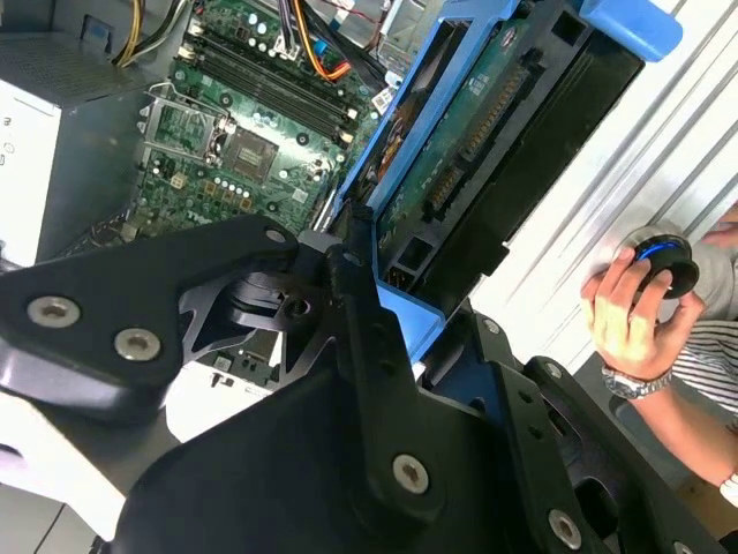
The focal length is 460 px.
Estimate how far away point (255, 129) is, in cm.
41.8
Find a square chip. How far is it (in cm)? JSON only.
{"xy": [249, 156], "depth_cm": 42.9}
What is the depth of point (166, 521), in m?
0.05
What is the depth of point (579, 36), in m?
0.10
